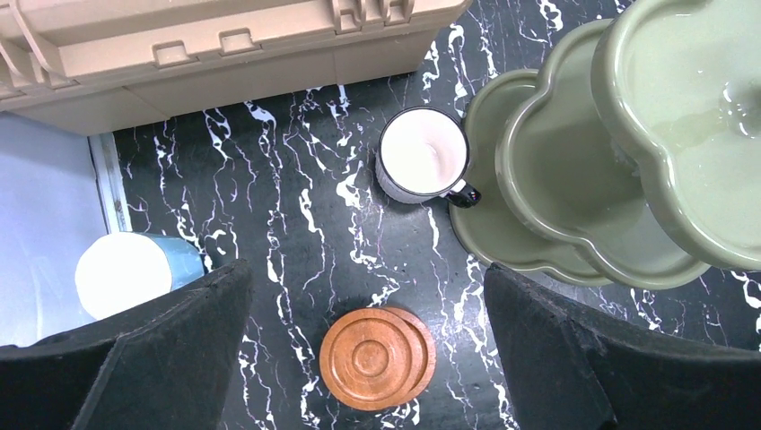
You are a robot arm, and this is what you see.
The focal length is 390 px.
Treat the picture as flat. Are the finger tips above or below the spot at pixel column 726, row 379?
above
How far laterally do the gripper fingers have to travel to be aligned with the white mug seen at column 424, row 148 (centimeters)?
5.1 cm right
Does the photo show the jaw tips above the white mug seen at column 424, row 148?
no
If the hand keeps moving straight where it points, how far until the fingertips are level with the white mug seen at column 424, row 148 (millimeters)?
211 mm
